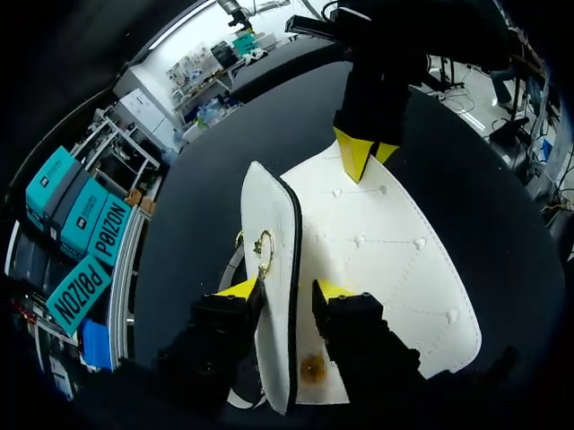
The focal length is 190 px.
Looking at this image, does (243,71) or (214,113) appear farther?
(214,113)

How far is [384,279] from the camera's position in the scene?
4.31 inches

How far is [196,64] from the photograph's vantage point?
10.801 feet

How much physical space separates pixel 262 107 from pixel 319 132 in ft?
0.83

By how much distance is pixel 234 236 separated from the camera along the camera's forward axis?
238 millimetres

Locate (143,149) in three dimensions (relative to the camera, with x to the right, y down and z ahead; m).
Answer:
(-2.925, -1.310, 2.919)

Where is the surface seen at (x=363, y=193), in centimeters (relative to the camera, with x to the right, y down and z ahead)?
(5.9, -1.5, 13.7)

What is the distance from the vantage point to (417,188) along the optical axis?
15.3cm

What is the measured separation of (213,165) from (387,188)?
1.187 ft

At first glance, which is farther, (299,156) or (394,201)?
(299,156)

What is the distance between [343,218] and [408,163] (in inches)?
4.28

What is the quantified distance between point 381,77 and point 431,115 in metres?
0.18

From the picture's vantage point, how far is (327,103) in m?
0.30

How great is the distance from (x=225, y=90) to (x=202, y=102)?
660 mm

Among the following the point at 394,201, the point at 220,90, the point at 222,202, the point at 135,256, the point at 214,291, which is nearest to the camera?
the point at 394,201

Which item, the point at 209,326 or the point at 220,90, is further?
the point at 220,90

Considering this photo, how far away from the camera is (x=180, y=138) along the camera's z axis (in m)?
3.63

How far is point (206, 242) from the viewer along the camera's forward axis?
26.0 centimetres

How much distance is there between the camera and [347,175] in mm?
150

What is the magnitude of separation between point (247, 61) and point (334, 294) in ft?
6.75

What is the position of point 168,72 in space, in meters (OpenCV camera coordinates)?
(-3.132, -3.729, 3.215)

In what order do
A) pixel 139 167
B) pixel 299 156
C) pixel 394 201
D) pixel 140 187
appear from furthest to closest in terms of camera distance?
pixel 140 187, pixel 139 167, pixel 299 156, pixel 394 201

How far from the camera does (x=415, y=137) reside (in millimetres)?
180
